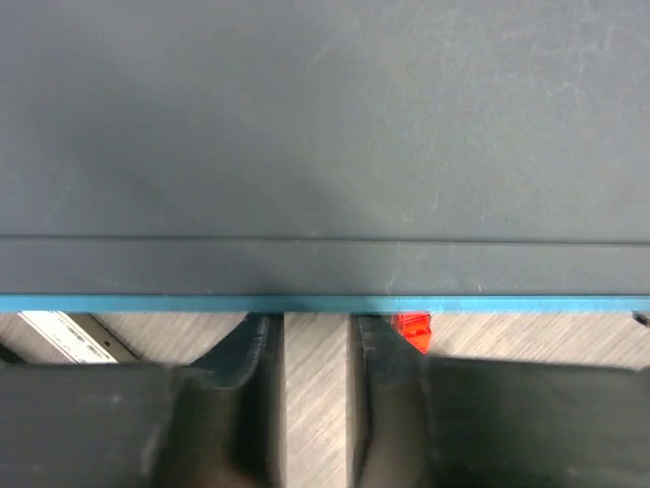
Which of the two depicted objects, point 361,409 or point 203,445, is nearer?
point 203,445

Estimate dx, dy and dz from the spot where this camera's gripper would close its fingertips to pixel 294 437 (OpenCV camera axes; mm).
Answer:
(-10, 65, 22)

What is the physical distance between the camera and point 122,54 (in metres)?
0.11

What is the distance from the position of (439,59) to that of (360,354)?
0.08m

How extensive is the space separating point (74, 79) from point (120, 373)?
0.10m

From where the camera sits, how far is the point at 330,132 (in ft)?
0.36

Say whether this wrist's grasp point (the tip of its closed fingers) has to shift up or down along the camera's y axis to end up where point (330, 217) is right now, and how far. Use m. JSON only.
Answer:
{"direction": "up", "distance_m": 0.026}

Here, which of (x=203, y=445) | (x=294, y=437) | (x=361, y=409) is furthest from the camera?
(x=294, y=437)

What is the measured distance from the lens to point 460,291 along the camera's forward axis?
0.11 metres

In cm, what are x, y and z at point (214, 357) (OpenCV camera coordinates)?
(-2.3, 2.3, 8.2)

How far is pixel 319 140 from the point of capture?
11.1cm

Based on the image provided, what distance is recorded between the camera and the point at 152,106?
4.30 inches

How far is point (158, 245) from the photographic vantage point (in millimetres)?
109

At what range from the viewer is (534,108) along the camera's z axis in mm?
115

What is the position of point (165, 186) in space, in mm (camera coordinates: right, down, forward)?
(-44, -16, 109)

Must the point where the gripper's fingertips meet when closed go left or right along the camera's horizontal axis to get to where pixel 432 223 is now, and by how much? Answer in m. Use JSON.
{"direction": "right", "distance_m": 0.033}

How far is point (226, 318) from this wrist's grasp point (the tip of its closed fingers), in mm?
37

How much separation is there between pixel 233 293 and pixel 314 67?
0.217 feet

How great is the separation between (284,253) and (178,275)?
0.03 metres

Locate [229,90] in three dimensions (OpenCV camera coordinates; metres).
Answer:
(-0.027, -0.043, 0.109)

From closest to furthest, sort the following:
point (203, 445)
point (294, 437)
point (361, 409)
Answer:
point (203, 445), point (361, 409), point (294, 437)

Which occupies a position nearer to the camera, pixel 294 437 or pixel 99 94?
pixel 99 94

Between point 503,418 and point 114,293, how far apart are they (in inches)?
4.19

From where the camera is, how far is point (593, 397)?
0.03 m

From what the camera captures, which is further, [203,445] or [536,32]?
[536,32]

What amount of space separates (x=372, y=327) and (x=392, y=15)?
0.276ft

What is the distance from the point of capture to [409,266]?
0.11 metres
